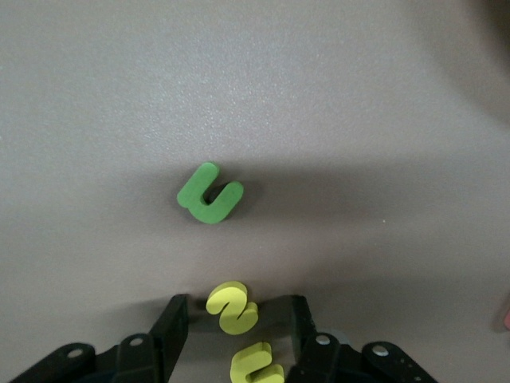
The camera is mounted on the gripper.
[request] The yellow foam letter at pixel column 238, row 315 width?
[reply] 1.7 cm
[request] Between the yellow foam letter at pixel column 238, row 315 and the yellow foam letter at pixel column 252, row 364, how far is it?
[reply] 2.7 cm
